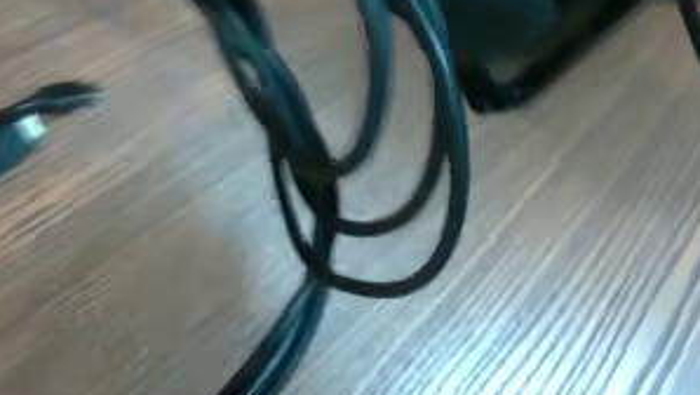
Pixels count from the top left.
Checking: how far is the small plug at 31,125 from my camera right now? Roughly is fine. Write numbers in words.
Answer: Ten inches.
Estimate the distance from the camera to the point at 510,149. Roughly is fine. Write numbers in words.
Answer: Sixteen inches.
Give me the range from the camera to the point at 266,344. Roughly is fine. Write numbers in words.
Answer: Eleven inches.
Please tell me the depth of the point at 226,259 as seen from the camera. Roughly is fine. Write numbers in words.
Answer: Eleven inches.
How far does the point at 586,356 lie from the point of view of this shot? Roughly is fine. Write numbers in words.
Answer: Fifteen inches.
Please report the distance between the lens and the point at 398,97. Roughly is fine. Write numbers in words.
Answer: Fourteen inches.
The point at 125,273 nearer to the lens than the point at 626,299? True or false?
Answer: True.
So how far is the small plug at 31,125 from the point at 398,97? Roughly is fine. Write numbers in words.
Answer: Six inches.
